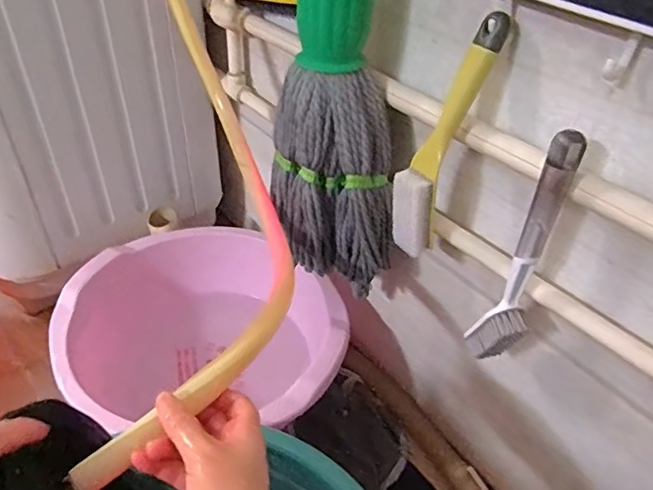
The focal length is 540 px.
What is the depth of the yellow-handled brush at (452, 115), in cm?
49.3
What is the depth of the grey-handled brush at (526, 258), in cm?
46.2
